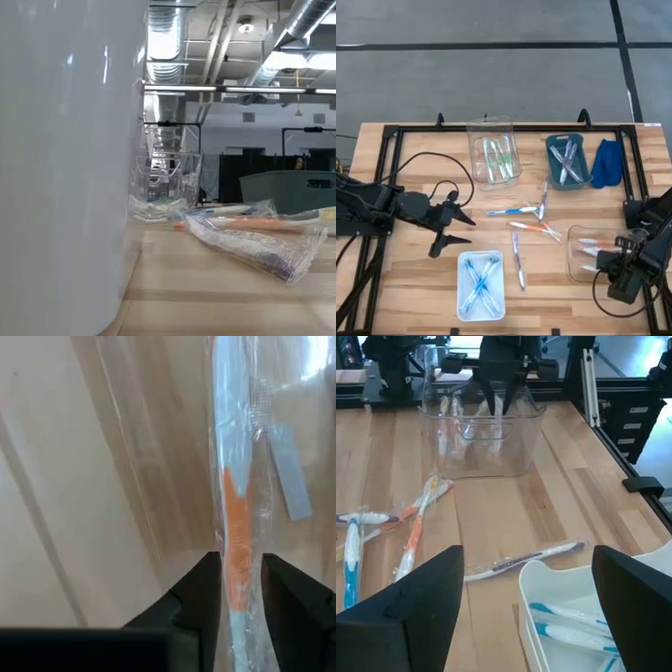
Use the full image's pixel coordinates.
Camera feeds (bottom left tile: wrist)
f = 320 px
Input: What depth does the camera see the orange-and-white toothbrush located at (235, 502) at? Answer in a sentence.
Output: The orange-and-white toothbrush located at (235, 502) lies at roughly 12.1 cm from the camera.
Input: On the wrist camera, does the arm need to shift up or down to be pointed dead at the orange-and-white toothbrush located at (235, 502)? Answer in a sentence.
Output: In the gripper's camera frame, the direction toward the orange-and-white toothbrush located at (235, 502) is up.
